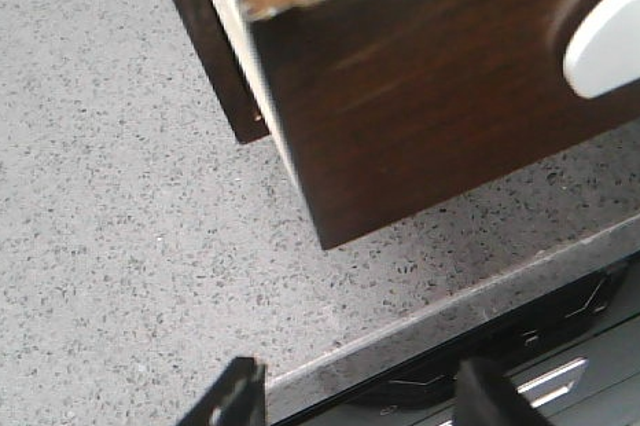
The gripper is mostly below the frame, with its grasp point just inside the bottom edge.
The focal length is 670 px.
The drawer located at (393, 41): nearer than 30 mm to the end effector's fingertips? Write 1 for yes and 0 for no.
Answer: 0
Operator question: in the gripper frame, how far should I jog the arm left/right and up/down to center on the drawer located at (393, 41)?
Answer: right 6 mm / up 60 mm
